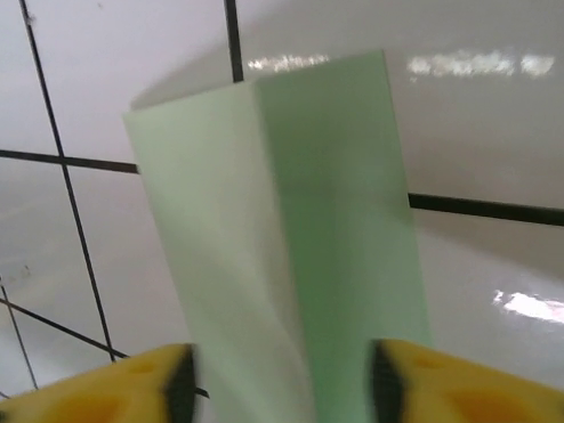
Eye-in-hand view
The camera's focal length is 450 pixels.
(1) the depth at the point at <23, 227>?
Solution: That's 23.3 centimetres.
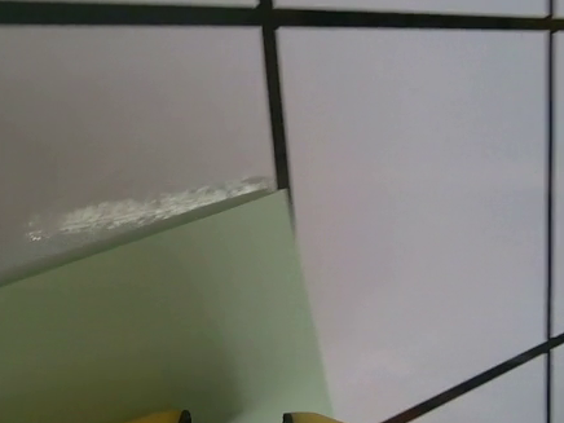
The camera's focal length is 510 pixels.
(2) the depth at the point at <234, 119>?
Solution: That's 10.2 centimetres.
